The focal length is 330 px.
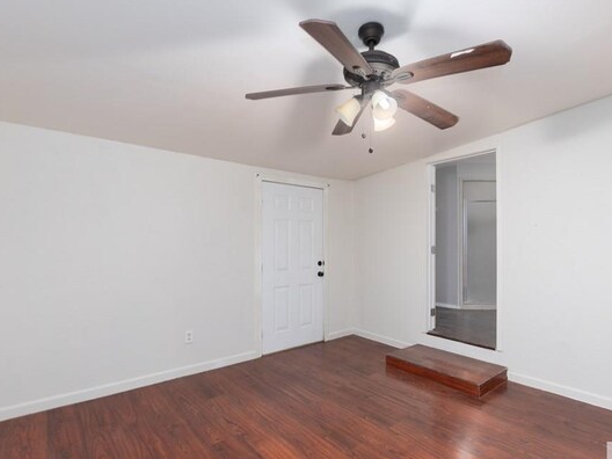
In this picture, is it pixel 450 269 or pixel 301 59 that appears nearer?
pixel 301 59

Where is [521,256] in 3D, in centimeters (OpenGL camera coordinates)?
(198, -25, -292)

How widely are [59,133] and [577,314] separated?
4.43 metres

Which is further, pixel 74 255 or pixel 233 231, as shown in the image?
pixel 233 231

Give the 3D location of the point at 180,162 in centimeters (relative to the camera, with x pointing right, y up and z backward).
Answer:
(-123, 65, -333)

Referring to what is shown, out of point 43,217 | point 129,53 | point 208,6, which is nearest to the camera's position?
point 208,6

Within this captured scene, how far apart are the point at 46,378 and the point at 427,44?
3544 millimetres

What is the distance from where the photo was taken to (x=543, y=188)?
9.14 ft

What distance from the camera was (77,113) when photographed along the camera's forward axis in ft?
8.11

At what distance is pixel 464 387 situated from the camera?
273cm

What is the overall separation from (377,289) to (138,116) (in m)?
3.28

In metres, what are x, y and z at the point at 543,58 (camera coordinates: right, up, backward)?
(1.40, 1.01, -1.89)

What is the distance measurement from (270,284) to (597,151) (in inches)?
130

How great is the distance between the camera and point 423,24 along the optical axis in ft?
5.19

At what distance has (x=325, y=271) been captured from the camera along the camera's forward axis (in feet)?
14.5

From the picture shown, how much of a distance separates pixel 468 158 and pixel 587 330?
1.91 m

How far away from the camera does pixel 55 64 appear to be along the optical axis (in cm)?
188

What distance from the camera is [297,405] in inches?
104

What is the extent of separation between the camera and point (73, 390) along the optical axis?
277 centimetres

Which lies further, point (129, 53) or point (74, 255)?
point (74, 255)

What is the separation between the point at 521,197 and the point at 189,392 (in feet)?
11.3

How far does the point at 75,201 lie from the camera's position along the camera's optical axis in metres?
2.83

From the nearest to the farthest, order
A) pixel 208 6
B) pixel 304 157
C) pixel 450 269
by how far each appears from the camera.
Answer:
pixel 208 6
pixel 304 157
pixel 450 269
